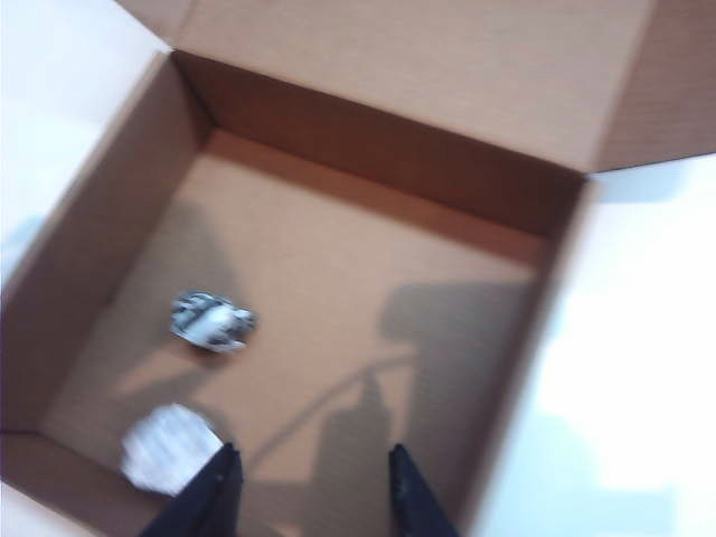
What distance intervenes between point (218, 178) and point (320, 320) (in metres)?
0.102

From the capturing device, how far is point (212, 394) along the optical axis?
0.819 feet

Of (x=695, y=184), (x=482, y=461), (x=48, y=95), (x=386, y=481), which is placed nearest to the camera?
(x=482, y=461)

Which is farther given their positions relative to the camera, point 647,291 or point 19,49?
point 19,49

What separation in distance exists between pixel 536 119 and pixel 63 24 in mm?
312

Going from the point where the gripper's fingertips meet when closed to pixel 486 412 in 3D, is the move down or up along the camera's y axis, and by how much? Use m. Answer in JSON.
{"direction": "down", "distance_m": 0.029}

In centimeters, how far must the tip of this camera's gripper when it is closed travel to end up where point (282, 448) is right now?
15.3

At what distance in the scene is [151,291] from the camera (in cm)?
27.1

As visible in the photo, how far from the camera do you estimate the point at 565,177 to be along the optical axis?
0.673 feet

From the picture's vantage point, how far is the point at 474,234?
0.849ft

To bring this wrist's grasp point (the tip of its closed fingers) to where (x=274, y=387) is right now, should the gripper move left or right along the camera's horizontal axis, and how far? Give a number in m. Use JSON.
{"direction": "left", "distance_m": 0.035}

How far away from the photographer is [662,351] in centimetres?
23.3

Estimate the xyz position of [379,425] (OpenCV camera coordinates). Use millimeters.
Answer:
(7, 74, 236)

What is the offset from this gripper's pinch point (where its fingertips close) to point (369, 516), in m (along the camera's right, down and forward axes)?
(0.011, 0.073, 0.130)

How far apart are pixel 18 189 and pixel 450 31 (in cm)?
25.7

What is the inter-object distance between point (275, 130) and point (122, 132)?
0.238 feet

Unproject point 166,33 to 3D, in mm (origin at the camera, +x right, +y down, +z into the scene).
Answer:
(-94, -111, 242)

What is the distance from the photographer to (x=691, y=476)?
0.712 ft

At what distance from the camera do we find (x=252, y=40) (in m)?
0.236

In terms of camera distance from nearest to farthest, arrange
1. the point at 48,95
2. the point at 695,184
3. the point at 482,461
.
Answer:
the point at 482,461
the point at 695,184
the point at 48,95

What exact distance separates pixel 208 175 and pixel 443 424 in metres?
0.184

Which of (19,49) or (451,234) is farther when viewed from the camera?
(19,49)

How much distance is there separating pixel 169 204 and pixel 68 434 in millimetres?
128

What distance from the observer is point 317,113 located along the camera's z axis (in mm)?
236

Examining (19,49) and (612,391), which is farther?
(19,49)

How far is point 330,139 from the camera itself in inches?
9.91

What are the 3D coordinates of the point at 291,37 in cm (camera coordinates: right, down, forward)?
(-3.3, -10.5, 23.4)
